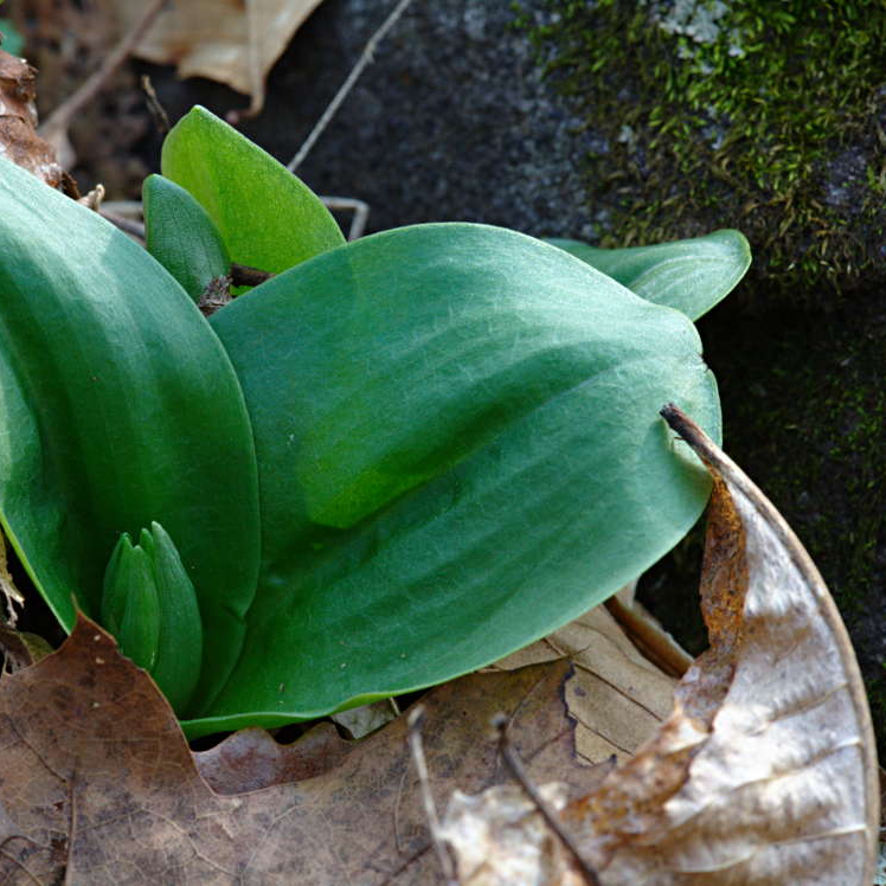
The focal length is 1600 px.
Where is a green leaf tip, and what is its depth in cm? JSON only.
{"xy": [673, 268], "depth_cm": 29.4}
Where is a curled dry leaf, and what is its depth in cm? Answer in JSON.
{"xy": [184, 828], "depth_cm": 24.1}
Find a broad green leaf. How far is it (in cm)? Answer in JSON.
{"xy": [70, 376], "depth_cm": 25.6}
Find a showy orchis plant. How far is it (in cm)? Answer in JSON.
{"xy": [299, 415], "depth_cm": 26.5}
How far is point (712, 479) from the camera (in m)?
0.25
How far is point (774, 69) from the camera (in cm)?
33.8
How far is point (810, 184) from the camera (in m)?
0.33
